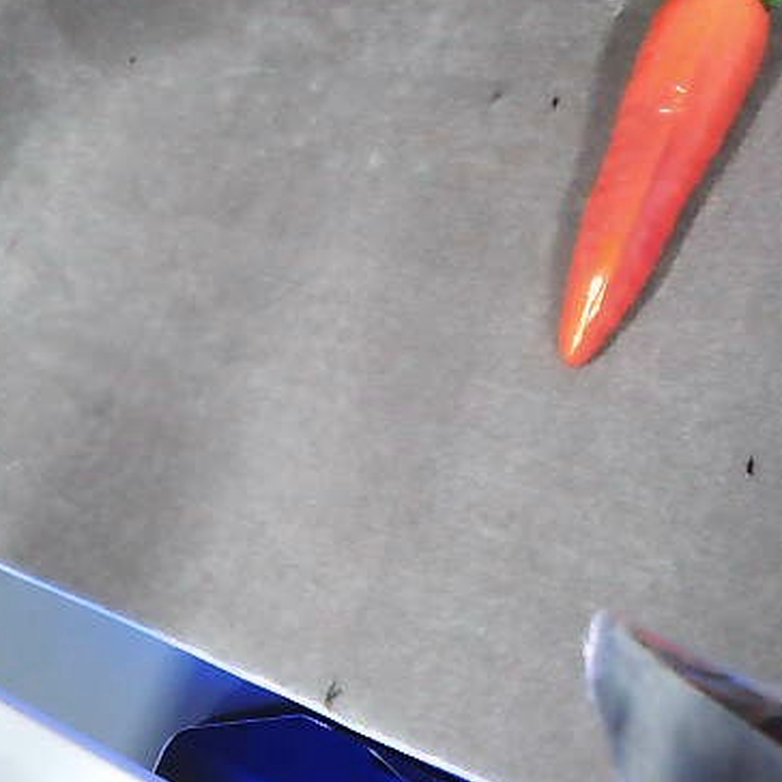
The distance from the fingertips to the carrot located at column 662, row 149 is 27.2 centimetres.
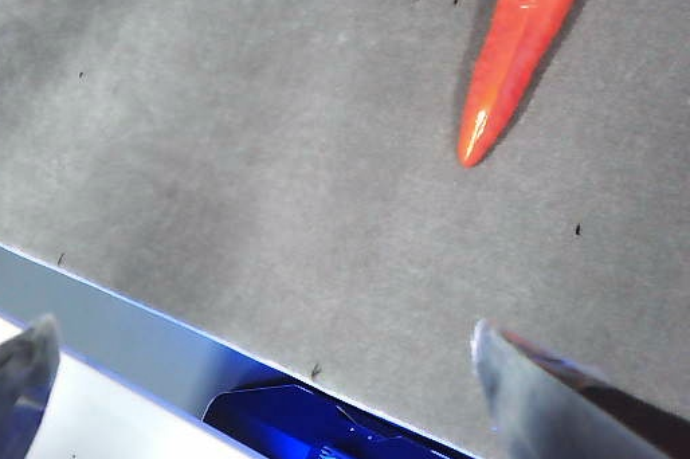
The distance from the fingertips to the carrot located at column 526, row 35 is 27.2 centimetres.
